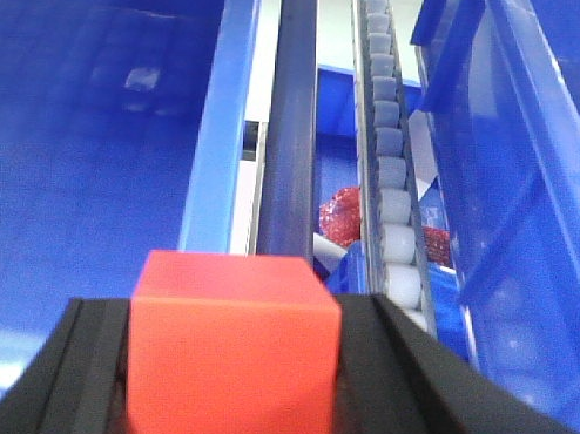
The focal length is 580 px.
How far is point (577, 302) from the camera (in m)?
0.267
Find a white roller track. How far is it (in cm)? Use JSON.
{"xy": [386, 140], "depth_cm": 53.3}
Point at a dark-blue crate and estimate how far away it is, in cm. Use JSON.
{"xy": [60, 115], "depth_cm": 50.1}
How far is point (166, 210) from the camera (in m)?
0.438
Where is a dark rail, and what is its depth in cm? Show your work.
Location: (290, 115)
Edges: (270, 108), (314, 109)
Apparent size = √((314 − 270)² + (109 − 108)²) = 44 px
Actual size ≈ 3.9 cm
Depth = focal length × actual size ÷ apparent size = 580 × 3.9 ÷ 44 = 51.4 cm
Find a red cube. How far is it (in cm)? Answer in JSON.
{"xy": [229, 379], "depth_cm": 9.1}
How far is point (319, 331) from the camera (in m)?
0.091
